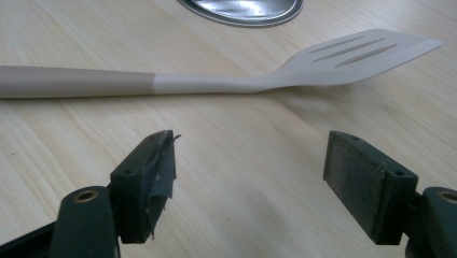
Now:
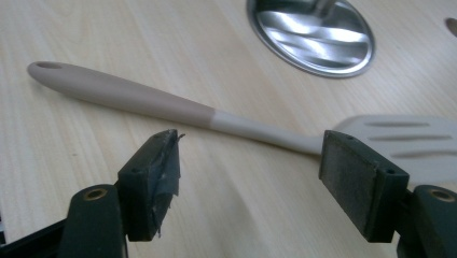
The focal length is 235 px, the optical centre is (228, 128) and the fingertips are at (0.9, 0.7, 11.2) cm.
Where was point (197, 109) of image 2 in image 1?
[137, 78]
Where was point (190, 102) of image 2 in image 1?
[127, 74]
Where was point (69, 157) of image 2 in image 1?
[8, 157]
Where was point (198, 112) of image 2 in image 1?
[139, 81]
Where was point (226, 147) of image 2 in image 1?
[178, 108]
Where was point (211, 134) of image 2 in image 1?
[158, 99]
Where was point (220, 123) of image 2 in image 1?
[163, 85]
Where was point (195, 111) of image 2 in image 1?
[135, 81]
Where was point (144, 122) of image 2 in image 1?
[86, 104]
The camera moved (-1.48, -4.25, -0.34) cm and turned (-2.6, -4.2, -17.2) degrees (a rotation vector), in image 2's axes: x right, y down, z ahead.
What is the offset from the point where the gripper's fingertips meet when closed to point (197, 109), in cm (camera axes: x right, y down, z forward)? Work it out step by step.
Match in image 1: (137, 78)
Lens distortion: small
With the camera's turn undone = (137, 78) rotated by (2.6, 4.2, 17.2) degrees = (175, 46)
Disparity in y = 46 - 109 = -63 px
Pixels from centre = 46 - 128 = -82 px
Depth = (focal length * move down - pixels from centre * move ahead) / disparity = (235 * (-4.25) - (-82) * (-0.34)) / (-63) = (-998.75 - 27.88) / (-63) = -1026.63 / (-63) = 16.3 cm
Right of the camera = (x - centre x) * depth / focal length = (197 - 228) * 16.3 / 235 = -2.2 cm
Down from the camera = (y - centre y) * depth / focal length = (109 - 128) * 16.3 / 235 = -1.3 cm
Offset = (right, down, depth) - fingertips = (-2.2, -1.3, 16.3) - (0.9, 0.7, 11.2) = (-3.1, -2.0, 5.1) cm
Between the fingers? no
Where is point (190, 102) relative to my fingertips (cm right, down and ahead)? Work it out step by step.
Match in image 1: (127, 74)
Lens distortion: small
With the camera's turn undone = (127, 74) rotated by (2.6, 4.2, 17.2) degrees = (167, 40)
Disparity in y = 40 - 102 = -62 px
Pixels from centre = 40 - 128 = -88 px
Depth = (focal length * move down - pixels from centre * move ahead) / disparity = (235 * (-4.25) - (-88) * (-0.34)) / (-62) = (-998.75 - 29.92) / (-62) = -1028.67 / (-62) = 16.6 cm
Right of the camera = (x - centre x) * depth / focal length = (190 - 228) * 16.6 / 235 = -2.7 cm
Down from the camera = (y - centre y) * depth / focal length = (102 - 128) * 16.6 / 235 = -1.8 cm
Offset = (right, down, depth) - fingertips = (-2.7, -1.8, 16.6) - (0.9, 0.7, 11.2) = (-3.6, -2.5, 5.4) cm
Between the fingers? no
